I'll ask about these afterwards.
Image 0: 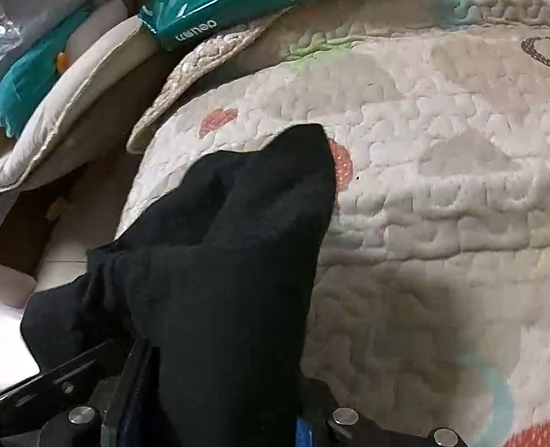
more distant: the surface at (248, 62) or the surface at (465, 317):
The surface at (248, 62)
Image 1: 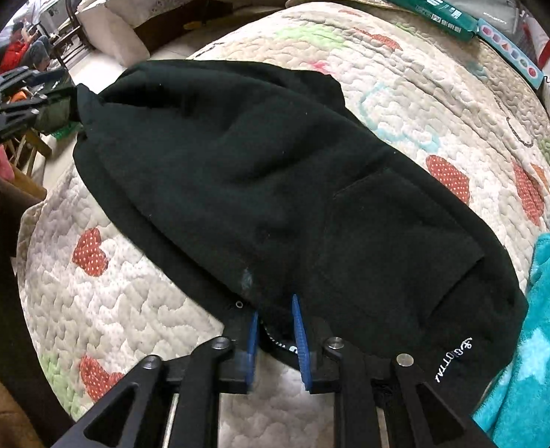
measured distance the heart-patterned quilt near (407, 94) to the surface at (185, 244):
11.1 in
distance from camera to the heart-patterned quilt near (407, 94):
8.2 in
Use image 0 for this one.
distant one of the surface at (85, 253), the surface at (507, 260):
The surface at (85, 253)
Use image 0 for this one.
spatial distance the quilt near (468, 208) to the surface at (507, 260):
1.5 in
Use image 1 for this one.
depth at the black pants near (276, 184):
5.6 in
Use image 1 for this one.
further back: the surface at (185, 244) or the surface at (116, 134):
The surface at (116, 134)
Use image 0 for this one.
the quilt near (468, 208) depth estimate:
7.1 in
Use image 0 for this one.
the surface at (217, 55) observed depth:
14.7 in
